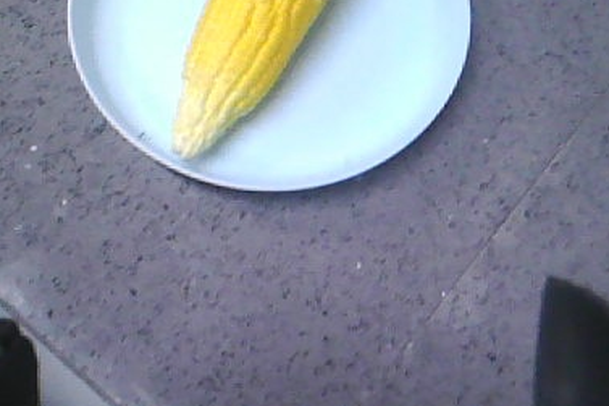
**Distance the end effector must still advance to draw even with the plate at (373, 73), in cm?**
26.8

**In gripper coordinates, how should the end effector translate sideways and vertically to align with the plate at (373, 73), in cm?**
4.1 right / 2.6 down

